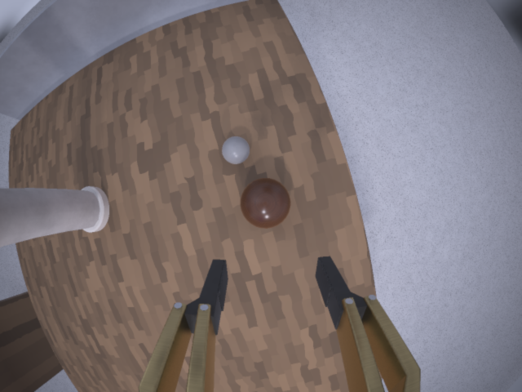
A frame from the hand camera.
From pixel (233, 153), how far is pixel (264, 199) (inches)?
3.4
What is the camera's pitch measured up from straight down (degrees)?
2
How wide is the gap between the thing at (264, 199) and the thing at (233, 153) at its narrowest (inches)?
1.4
